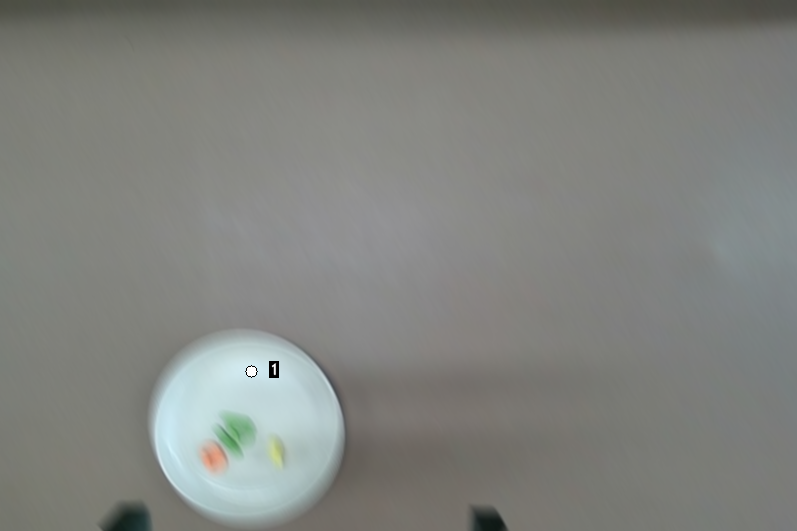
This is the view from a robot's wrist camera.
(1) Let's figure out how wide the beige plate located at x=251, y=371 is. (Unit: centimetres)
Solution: 19.9
